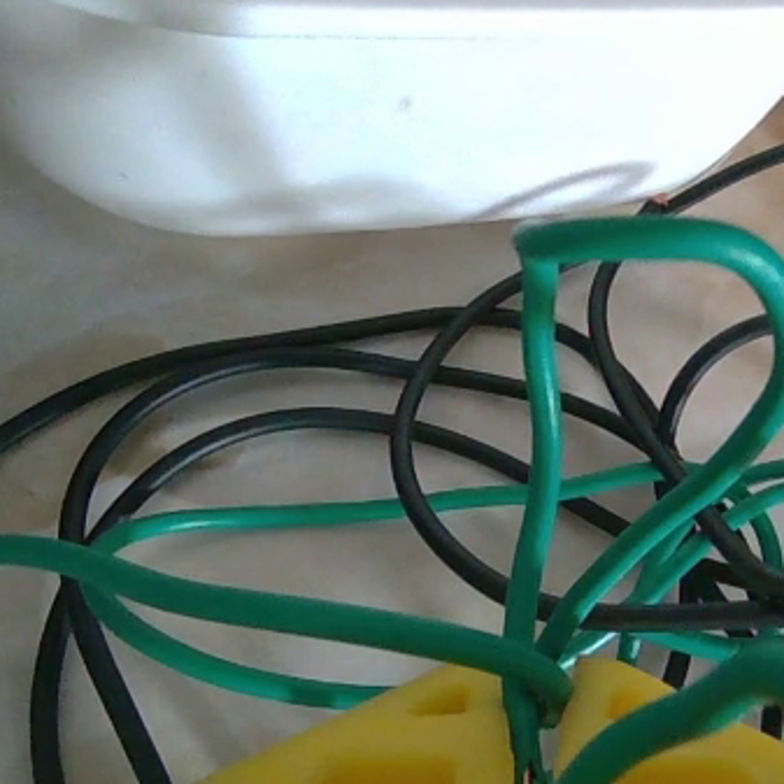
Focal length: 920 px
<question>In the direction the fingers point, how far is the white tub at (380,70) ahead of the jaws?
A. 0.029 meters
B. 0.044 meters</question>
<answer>B.</answer>
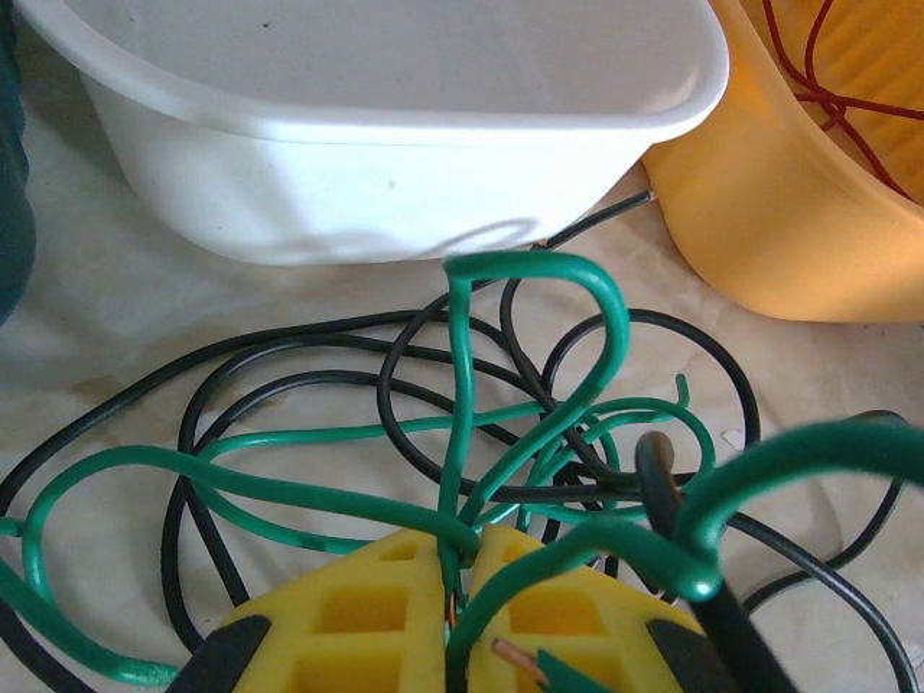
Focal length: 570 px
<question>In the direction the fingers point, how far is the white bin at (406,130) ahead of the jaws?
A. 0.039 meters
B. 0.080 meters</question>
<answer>A.</answer>
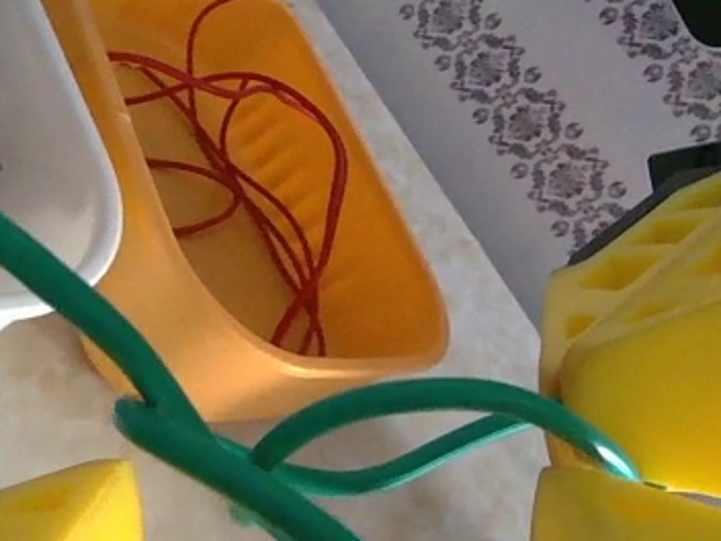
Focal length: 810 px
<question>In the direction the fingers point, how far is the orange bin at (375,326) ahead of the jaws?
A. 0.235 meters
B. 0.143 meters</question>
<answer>A.</answer>
